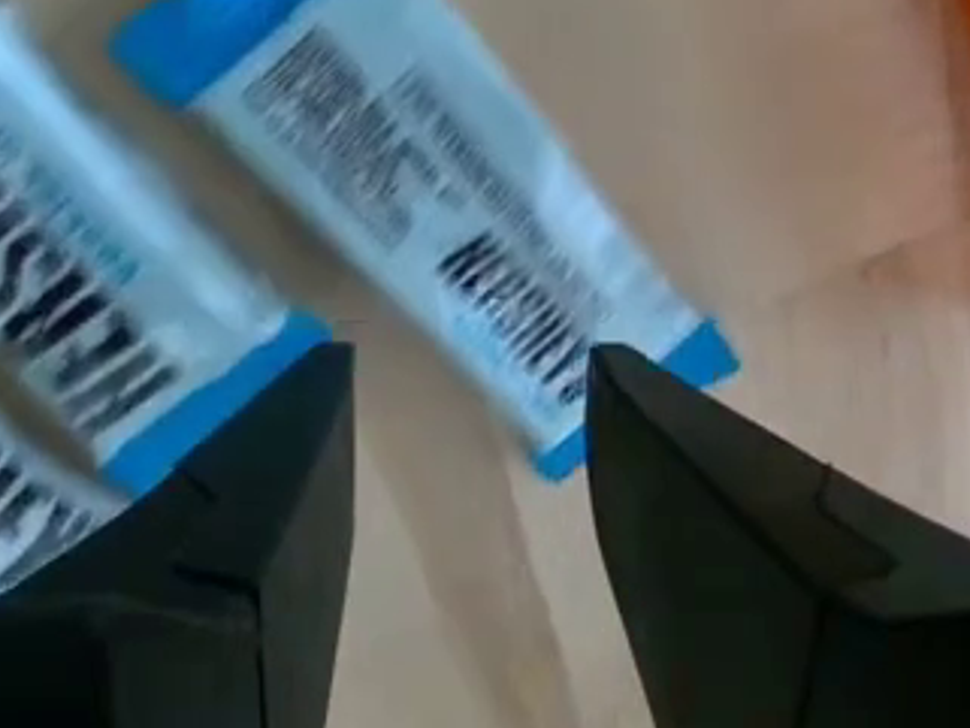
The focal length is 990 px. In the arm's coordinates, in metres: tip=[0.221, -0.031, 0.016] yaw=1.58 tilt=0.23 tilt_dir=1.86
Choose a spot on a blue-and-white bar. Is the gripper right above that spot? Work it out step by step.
Blue-and-white bar: at (406, 222)
Going straight down, the gripper lands at: (444, 326)
Gap right in the image: about -0.006 m
Gap up in the image: about 0.015 m
Image right, in the arm's axes = (cos(yaw), sin(yaw)) = (cos(1.58), sin(1.58)) = (-0.009, 1.000)
Image up, in the arm's axes = (-sin(yaw), cos(yaw)) = (-1.000, -0.009)
Move = gap right * image right + gap up * image up = -0.006 * (-0.009, 1.000) + 0.015 * (-1.000, -0.009) = (-0.015, -0.006) m
Target = tip + move = (0.221, -0.031) + (-0.015, -0.006) = (0.206, -0.037) m
Length of the move = sqrt((-0.015)^2 + (-0.006)^2) = 0.016 m
Lined up (within 0.02 m)? 0.016 < 0.02, so yes
